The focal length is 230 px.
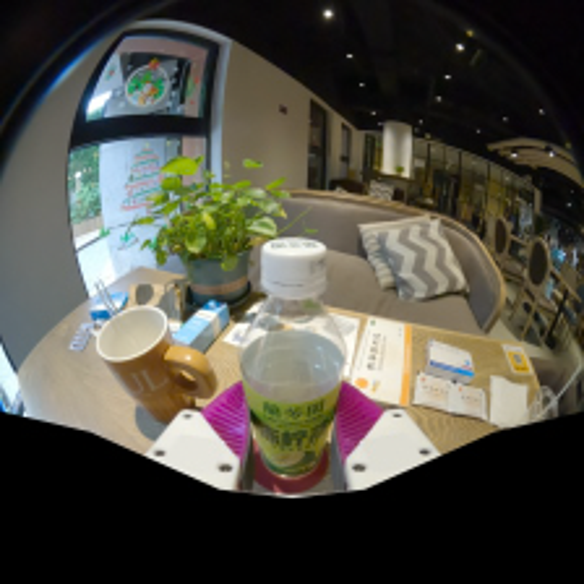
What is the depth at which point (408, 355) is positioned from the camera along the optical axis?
0.901 feet

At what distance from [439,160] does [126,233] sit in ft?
20.64

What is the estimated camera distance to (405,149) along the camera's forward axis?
3694 mm

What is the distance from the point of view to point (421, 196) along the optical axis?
4.27m

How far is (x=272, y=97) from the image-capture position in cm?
177.3

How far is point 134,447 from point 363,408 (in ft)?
0.91

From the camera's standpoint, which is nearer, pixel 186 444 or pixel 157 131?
pixel 186 444

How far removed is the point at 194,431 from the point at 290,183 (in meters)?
3.02

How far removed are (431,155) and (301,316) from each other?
6.31 metres

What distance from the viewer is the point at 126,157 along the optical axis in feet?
2.77

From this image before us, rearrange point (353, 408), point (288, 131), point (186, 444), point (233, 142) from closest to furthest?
point (186, 444)
point (353, 408)
point (233, 142)
point (288, 131)

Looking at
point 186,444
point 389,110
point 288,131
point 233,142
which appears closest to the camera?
point 186,444

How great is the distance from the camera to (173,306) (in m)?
0.41

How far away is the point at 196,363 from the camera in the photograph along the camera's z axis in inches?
7.50

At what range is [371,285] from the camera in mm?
1008

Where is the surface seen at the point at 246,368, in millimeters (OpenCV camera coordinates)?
(-21, 35, 97)

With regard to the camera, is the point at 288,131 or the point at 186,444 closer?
the point at 186,444

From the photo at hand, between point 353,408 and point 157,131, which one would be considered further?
point 157,131

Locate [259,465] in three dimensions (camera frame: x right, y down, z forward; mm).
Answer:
(-36, 185, 186)

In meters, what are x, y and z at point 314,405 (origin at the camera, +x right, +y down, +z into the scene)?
(0.010, 0.053, 0.095)

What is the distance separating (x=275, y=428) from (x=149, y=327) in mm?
199

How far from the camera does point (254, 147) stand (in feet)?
6.02

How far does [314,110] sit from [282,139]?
61.28 inches
